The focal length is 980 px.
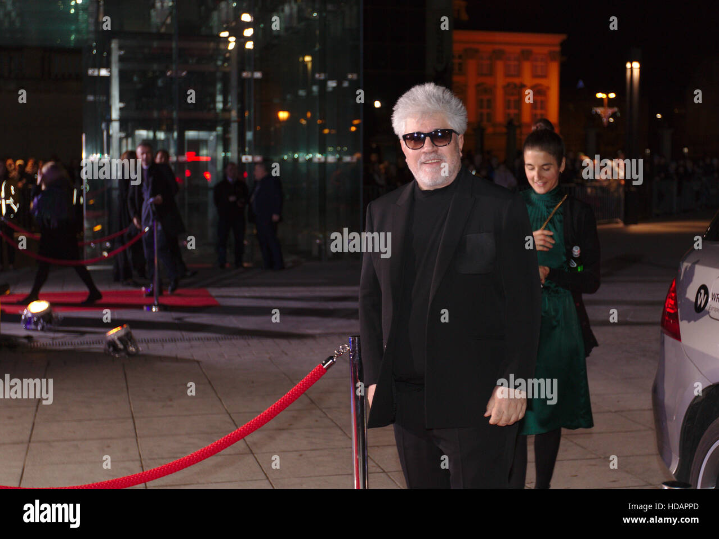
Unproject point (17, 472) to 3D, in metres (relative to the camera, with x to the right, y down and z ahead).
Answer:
(-1.97, 1.17, 5.65)

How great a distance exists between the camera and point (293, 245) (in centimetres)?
1944

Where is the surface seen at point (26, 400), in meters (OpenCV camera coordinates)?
(-2.53, 0.99, 7.45)

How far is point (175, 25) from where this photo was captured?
17.6m

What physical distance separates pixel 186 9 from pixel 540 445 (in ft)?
49.3

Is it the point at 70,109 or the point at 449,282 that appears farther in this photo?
the point at 70,109

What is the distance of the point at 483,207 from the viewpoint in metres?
3.26

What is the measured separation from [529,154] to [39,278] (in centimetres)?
916

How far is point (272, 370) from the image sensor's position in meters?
8.63

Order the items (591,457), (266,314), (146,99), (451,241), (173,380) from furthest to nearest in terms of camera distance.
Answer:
(146,99) > (266,314) > (173,380) > (591,457) > (451,241)

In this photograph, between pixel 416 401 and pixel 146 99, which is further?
pixel 146 99

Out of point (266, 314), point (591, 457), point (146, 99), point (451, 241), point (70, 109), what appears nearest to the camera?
point (451, 241)

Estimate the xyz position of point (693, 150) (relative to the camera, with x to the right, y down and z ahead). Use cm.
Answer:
(2617, -933, 7684)

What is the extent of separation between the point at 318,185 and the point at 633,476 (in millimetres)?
13785

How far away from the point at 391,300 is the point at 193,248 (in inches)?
592

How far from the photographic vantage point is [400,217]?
3.34 meters

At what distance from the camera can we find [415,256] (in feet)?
10.8

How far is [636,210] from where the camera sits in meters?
26.1

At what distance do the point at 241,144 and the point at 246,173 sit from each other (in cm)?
55

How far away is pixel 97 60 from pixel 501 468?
51.7 ft

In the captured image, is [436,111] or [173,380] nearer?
[436,111]

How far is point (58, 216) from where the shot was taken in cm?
1213

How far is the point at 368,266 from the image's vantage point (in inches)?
136
